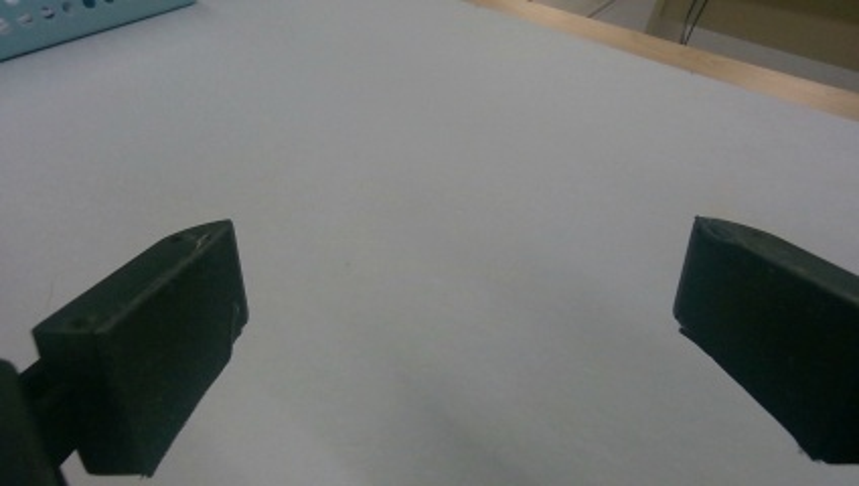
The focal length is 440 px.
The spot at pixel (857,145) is 0.0 centimetres above the work surface.
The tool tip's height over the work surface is 7.3 centimetres.
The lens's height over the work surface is 16.1 centimetres.
